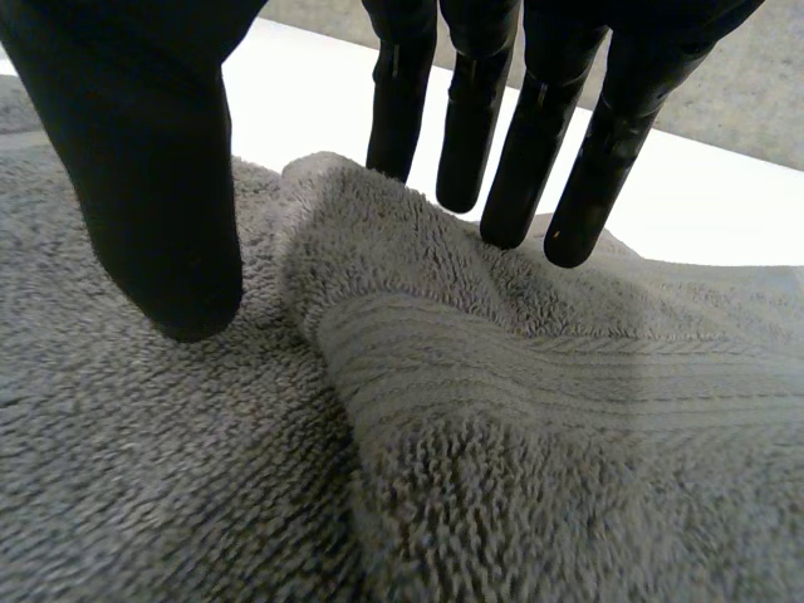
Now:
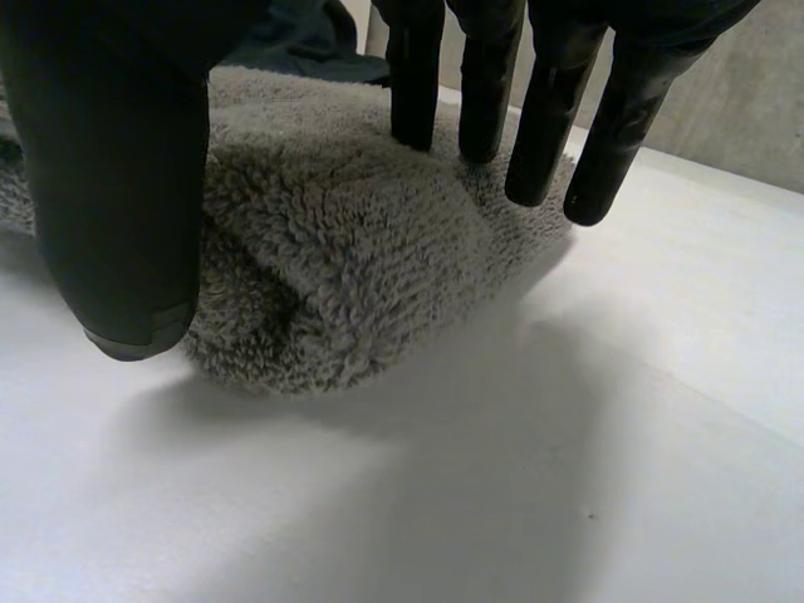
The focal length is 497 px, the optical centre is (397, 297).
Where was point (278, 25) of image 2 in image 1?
out of view
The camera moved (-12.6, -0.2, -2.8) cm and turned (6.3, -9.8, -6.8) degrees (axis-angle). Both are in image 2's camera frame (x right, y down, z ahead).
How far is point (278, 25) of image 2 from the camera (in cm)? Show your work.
Same point in image 1: out of view, so can't triangulate
Depth ~ 63.5 cm
